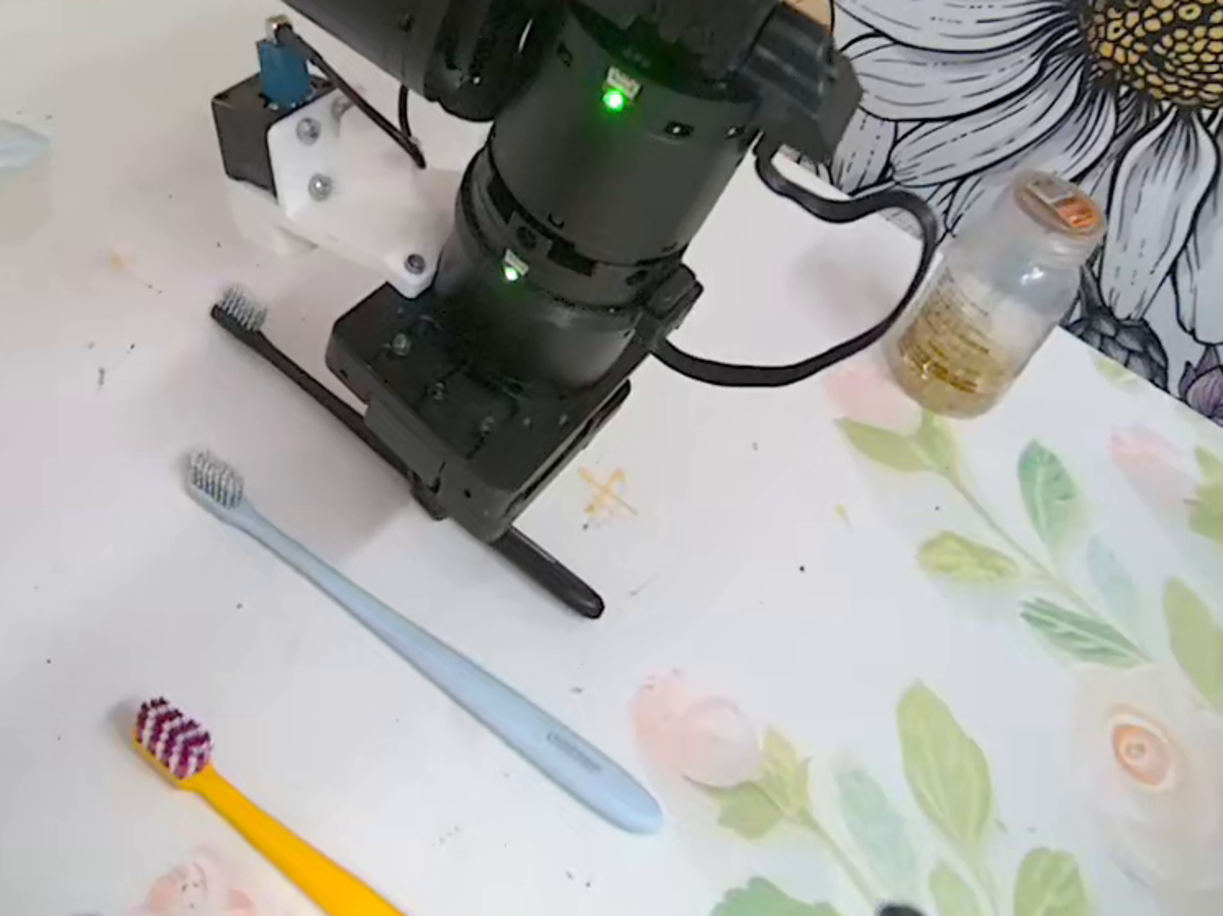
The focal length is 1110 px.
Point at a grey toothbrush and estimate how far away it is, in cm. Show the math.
Pixel: (572, 762)
Endpoints: (186, 464), (658, 829)
Size in pixels = √((658 - 186)² + (829 - 464)²) = 597 px
Physical size ≈ 18.9 cm
Depth = focal length × physical size / size in pixels = 1110 × 18.9 / 597 = 35.1 cm
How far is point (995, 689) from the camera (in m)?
0.40
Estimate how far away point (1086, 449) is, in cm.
49.1
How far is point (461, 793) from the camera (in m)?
0.33
